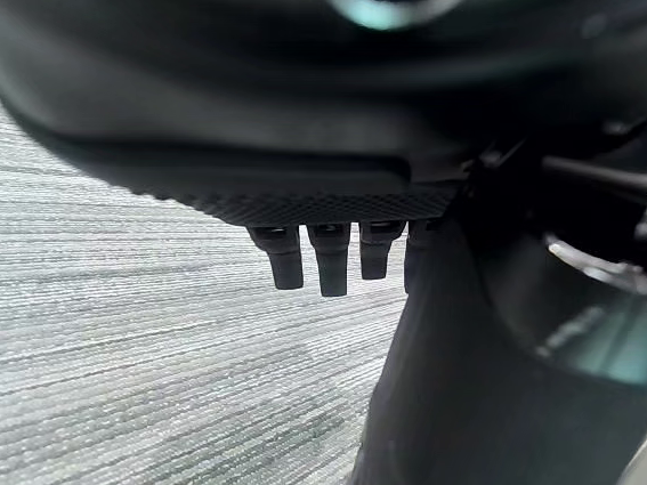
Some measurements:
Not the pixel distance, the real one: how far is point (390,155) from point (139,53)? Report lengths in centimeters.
They're about 3.9 cm apart.
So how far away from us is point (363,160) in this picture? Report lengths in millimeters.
The depth is 62 mm.
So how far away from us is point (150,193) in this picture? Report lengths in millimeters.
About 75 mm.
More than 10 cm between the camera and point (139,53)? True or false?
False.
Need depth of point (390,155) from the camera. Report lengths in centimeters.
It's roughly 6.1 cm from the lens.
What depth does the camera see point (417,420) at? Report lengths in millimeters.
It's roughly 65 mm from the lens.
